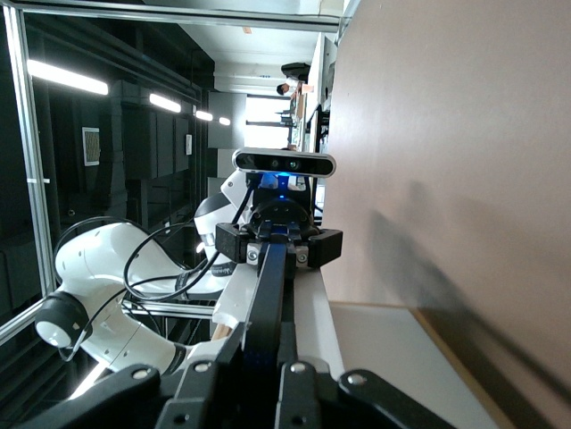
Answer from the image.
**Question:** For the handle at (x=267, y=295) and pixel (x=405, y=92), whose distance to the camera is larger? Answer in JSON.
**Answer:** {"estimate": "pixel (x=405, y=92)"}

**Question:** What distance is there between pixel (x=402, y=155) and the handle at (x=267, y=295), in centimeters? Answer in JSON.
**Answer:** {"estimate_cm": 35.4}

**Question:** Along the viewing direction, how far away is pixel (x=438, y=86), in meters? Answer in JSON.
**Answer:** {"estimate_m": 0.361}

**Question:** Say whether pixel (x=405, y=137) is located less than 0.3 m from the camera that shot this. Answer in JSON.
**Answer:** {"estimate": false}

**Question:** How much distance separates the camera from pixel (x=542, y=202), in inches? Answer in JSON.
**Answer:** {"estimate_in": 8.1}

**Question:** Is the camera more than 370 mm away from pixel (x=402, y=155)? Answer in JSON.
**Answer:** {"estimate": true}

